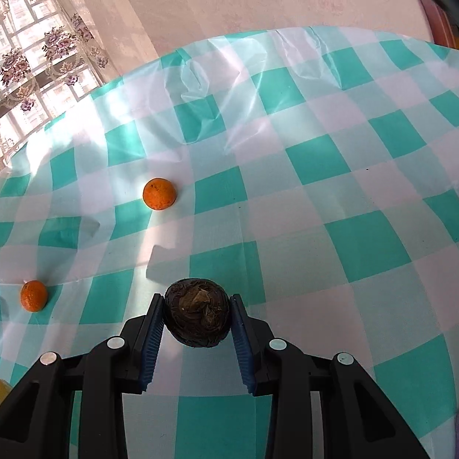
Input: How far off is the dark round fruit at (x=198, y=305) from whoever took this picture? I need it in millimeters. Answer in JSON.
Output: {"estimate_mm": 104}
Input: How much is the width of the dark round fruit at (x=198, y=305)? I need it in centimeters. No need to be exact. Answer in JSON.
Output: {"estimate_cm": 3}
